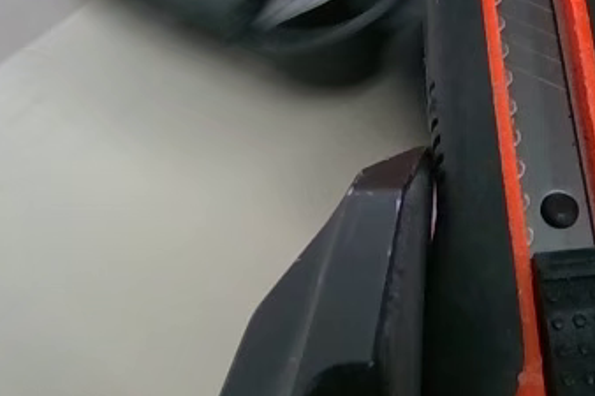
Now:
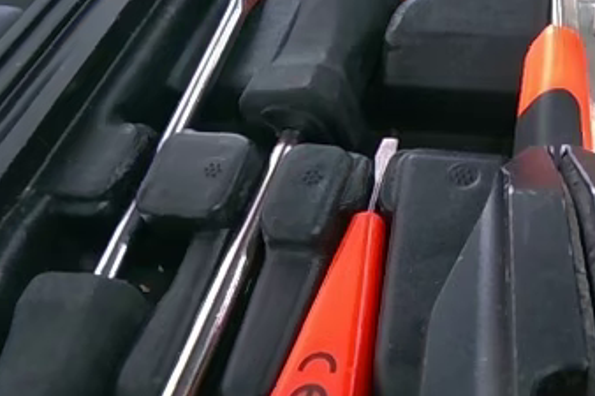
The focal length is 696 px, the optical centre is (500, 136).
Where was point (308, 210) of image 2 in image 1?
out of view
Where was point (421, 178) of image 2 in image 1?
out of view
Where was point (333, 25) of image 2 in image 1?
out of view
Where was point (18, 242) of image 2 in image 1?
out of view
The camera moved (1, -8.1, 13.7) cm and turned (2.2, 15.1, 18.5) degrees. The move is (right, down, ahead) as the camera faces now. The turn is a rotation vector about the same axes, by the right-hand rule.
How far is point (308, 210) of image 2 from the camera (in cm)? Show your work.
Match in image 1: out of view, so can't triangulate
Depth by eye ~ 11.6 cm
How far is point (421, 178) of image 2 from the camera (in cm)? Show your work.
Match in image 1: out of view, so can't triangulate
Depth by eye ~ 12.2 cm
